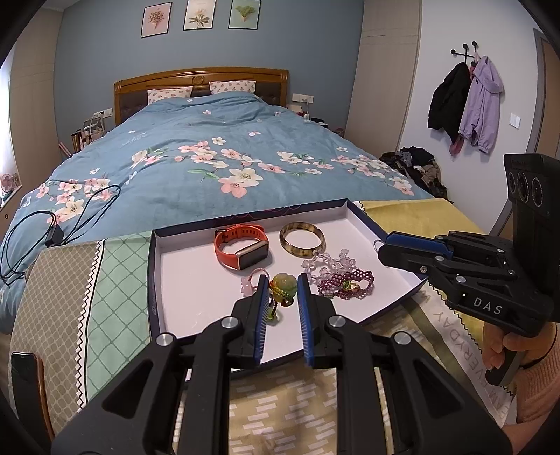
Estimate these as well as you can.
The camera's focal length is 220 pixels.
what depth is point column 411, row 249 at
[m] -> Looks like 0.138 metres.
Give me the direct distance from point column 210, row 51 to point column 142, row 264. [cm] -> Looks like 224.3 centimetres.
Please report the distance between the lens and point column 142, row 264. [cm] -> About 22.7 centimetres.
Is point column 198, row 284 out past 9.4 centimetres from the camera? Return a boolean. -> True
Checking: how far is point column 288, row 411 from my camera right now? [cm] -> Estimated at 12.6 centimetres.
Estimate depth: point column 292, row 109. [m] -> It's 2.166 metres away.
